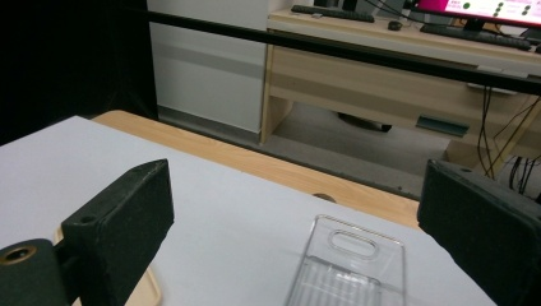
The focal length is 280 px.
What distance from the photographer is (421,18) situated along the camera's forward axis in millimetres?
1523

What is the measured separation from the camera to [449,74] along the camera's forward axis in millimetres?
909

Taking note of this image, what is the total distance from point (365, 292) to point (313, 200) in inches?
6.24

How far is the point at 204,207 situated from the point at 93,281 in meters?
0.361

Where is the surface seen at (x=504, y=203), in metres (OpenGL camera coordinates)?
(0.055, -0.012, -0.065)

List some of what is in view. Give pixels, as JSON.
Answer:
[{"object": "wooden desk", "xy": [394, 70]}]

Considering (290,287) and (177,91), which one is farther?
(177,91)

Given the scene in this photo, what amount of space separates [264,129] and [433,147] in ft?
3.958

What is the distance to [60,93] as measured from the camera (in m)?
1.358

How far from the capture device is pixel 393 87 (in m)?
1.308

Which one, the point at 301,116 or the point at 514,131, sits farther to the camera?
the point at 301,116

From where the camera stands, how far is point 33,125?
1302 mm

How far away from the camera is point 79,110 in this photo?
1.463 m

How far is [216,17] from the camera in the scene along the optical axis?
1.431 meters

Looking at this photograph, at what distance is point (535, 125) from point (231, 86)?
1.451m

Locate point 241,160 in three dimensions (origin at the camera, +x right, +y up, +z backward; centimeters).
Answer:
(-5.6, -1.5, -55.8)

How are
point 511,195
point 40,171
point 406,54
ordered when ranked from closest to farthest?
point 511,195, point 40,171, point 406,54

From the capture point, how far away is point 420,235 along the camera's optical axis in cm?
40.3
